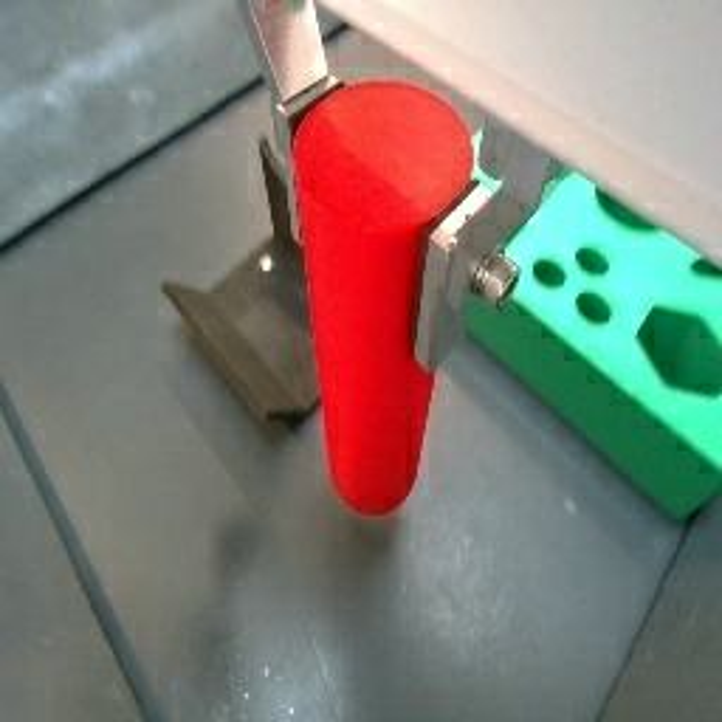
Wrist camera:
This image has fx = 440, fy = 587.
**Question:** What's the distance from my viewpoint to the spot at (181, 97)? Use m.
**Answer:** 0.456 metres

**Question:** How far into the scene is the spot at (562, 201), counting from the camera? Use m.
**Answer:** 0.317 metres

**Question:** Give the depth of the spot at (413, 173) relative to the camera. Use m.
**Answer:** 0.122 metres

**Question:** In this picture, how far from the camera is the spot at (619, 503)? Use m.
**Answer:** 0.267 metres

